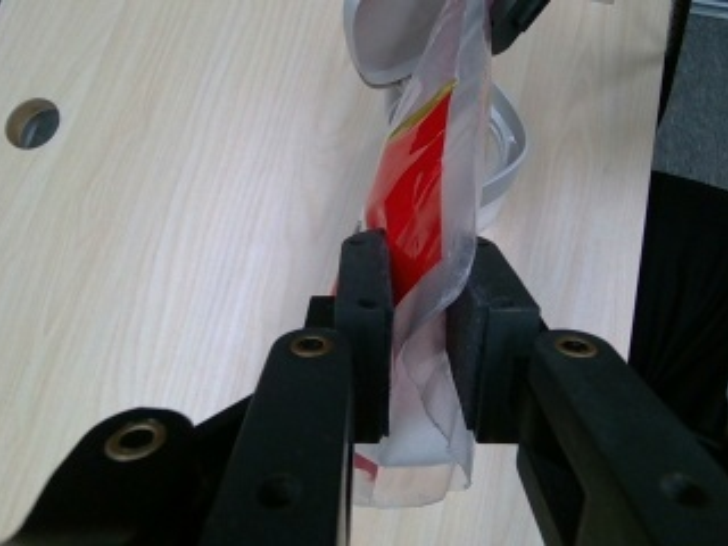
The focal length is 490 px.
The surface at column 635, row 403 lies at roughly 6 centimetres from the camera.
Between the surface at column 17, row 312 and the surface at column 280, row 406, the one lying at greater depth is the surface at column 17, row 312.
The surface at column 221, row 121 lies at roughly 42 centimetres from the camera.
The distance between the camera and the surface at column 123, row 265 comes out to 39 centimetres.
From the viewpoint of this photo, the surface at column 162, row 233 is 40 centimetres away.
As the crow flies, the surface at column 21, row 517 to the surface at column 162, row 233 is 22 centimetres.
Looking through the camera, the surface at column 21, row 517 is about 35 centimetres away.
